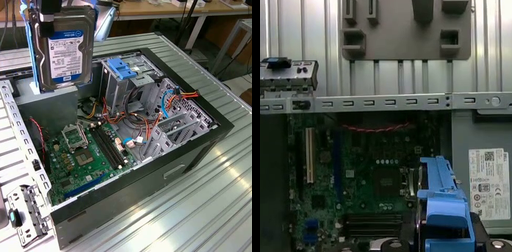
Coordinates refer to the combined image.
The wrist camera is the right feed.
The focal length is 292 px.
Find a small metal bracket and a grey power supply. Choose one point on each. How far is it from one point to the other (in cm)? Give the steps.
Small metal bracket: at (278, 75), depth ~ 34.5 cm
Grey power supply: at (489, 183), depth ~ 31.3 cm
Difference in the image plane ~ 27.3 cm
Depth difference = 34.5 - 31.3 = 3.2 cm
Straight-line distance = sqrt(difference in the image plane**2 + depth difference**2) = sqrt(27.3**2 + 3.2**2) = 27.5 cm
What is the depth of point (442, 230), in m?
0.126
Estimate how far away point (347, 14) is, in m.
0.448
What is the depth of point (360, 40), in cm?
45.4
